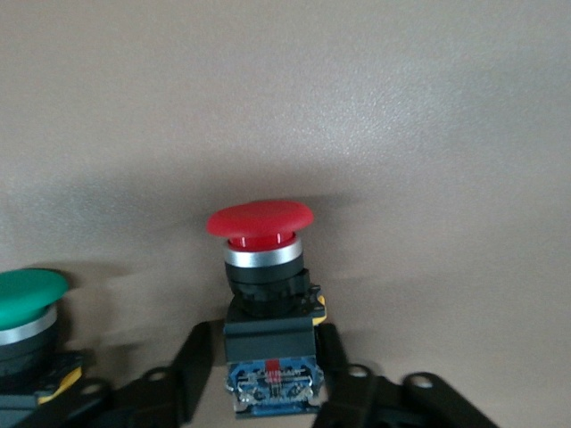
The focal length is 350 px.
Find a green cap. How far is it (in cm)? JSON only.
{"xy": [26, 293], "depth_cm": 13.1}
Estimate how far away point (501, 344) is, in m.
0.155
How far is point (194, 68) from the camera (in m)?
0.137
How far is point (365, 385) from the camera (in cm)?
10.8
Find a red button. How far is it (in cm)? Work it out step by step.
Location: (261, 223)
Opposite edges: (207, 230), (311, 221)
Span in pixels = √((311 - 207)² + (230 - 221)²) = 104 px
Actual span ≈ 3.8 cm
Distance = focal length · actual span / span in pixels = 350 · 3.8 / 104 = 12.8 cm
